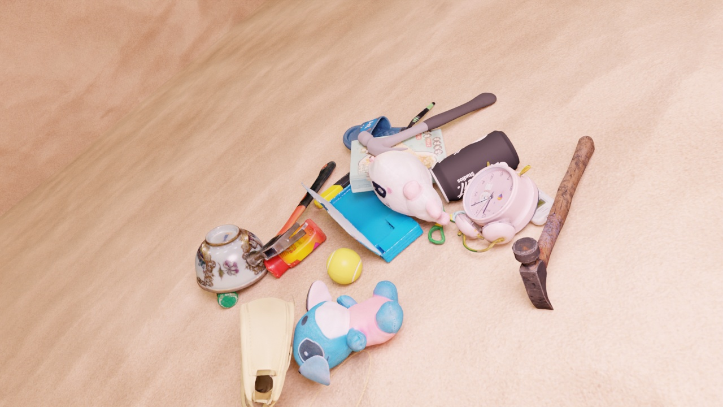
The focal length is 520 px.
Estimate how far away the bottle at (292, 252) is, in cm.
106.3
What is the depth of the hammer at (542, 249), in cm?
78.3
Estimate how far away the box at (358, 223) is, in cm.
100.0
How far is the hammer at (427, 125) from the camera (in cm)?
107.4
